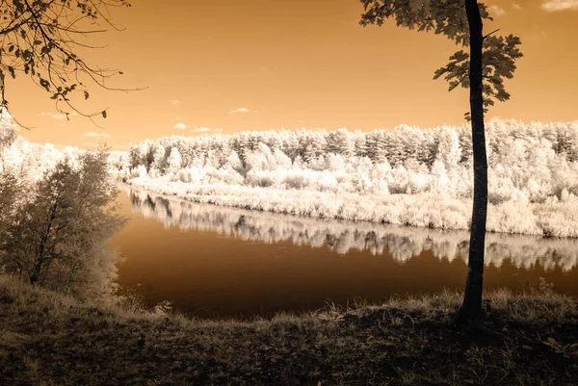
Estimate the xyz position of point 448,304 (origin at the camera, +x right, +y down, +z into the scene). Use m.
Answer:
(3.24, 2.27, 7.05)

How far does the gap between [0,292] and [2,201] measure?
16.8 ft

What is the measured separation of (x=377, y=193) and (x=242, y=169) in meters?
40.2

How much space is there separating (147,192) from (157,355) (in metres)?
58.0

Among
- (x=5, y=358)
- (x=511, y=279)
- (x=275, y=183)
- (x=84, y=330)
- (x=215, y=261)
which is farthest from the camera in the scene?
(x=275, y=183)

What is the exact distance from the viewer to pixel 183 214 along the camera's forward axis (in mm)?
33562

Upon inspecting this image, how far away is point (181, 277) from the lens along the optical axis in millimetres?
15391

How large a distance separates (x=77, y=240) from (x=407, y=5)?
12445 mm

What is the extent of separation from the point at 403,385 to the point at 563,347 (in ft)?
7.39

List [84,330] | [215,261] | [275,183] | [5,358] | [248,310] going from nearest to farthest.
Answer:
[5,358] → [84,330] → [248,310] → [215,261] → [275,183]

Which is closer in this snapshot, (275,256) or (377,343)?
(377,343)

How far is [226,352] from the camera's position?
19.1 ft

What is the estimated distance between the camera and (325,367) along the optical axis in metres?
5.16

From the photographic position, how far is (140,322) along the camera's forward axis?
23.6 feet

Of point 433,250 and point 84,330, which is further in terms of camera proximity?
point 433,250

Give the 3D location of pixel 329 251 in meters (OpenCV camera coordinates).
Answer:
(2.33, 3.35, 19.78)

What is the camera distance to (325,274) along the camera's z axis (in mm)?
15875

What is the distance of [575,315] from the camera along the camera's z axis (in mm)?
5750

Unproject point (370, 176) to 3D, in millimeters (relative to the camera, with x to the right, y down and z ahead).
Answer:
(12138, -2442, 51719)

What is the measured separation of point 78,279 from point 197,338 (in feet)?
26.7

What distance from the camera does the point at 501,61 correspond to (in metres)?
5.70

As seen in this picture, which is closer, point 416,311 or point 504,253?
point 416,311

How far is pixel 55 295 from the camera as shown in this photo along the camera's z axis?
8.63 meters
